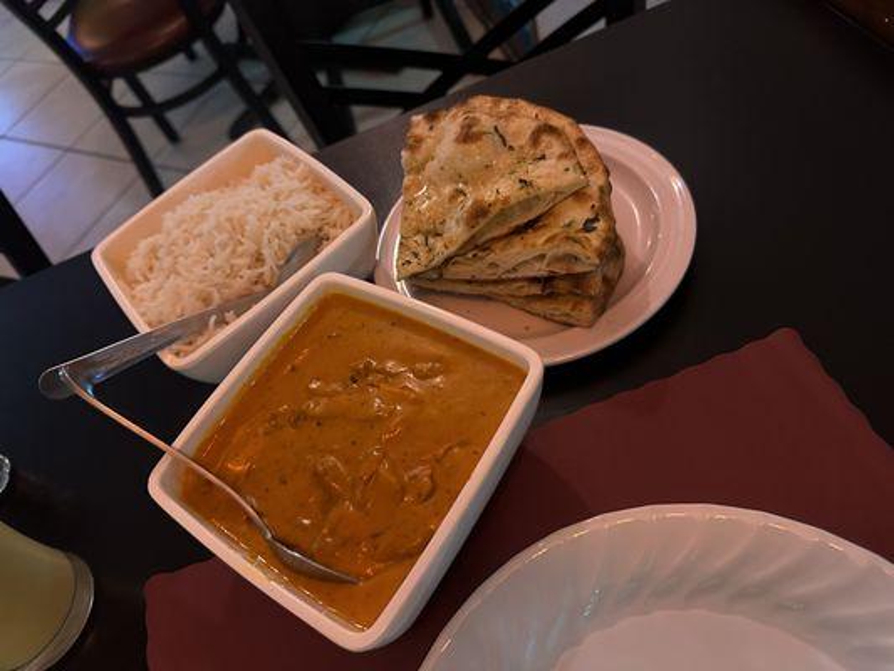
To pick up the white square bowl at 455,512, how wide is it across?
About 15.5 cm across.
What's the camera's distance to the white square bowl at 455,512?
The depth is 45.4 cm.
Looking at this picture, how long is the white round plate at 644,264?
Roughly 17.0 cm at its longest.
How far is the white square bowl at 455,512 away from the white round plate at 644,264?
roughly 19.6 cm
